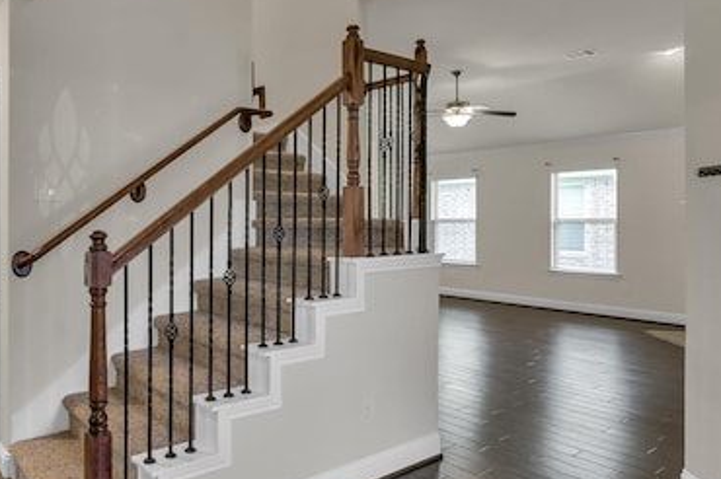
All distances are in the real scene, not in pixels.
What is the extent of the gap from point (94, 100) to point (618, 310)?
7.56 meters

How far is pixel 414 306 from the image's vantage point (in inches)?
127

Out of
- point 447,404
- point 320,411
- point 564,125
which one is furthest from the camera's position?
point 564,125

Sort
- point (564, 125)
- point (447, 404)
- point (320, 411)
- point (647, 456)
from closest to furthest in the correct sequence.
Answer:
point (320, 411) → point (647, 456) → point (447, 404) → point (564, 125)

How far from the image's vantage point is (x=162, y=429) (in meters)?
2.68

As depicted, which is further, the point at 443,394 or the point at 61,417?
the point at 443,394

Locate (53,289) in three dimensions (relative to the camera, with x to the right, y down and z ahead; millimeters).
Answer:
(-1660, 269, 3002)

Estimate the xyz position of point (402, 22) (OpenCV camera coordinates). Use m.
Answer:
(0.32, -1.79, 4.93)

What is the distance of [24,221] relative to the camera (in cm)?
289

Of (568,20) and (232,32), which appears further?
(568,20)

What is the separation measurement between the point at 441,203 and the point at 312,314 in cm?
836

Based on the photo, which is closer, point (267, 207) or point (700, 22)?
point (700, 22)

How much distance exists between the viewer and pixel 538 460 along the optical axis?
11.3ft

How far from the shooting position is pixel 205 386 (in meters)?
2.75

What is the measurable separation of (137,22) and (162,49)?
0.67 feet

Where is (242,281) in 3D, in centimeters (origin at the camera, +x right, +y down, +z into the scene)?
(-70, 24, 341)

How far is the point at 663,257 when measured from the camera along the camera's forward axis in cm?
819

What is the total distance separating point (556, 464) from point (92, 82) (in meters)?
3.30

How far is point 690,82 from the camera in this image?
9.47 ft

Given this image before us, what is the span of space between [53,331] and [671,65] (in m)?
6.49

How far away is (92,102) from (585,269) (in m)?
7.62

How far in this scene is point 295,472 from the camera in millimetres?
2663

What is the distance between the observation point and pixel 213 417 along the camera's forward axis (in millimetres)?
2396
